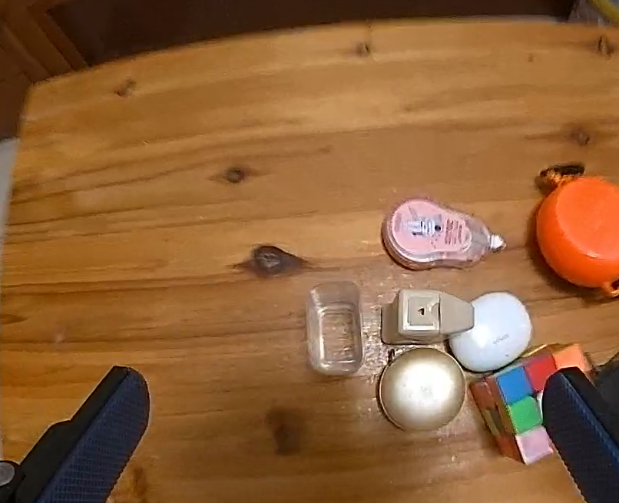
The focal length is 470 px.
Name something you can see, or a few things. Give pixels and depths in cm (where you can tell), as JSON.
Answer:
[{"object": "worktop", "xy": [187, 153], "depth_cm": 34.2}, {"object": "clear cup", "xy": [334, 329]}]

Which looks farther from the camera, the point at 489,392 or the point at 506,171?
the point at 506,171

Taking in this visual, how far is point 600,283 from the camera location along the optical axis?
0.840 feet

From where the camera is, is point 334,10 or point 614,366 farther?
point 334,10

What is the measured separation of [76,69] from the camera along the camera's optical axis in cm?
105.2

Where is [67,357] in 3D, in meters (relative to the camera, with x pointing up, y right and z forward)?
(-0.077, -0.177, 0.306)

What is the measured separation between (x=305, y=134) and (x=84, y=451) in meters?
0.288

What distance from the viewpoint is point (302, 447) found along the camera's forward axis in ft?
0.913

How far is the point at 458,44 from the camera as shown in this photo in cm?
35.1

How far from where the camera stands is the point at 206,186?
1.090ft

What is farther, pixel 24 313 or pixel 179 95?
pixel 179 95

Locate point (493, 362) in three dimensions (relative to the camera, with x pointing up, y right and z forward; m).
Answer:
(-0.068, 0.110, 0.265)

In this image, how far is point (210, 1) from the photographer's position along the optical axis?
3.185 feet

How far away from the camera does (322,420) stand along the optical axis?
282mm

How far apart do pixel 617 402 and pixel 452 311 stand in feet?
0.448

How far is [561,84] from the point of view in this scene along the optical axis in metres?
0.334

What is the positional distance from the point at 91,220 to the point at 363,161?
209 mm

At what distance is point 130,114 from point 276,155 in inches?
5.25
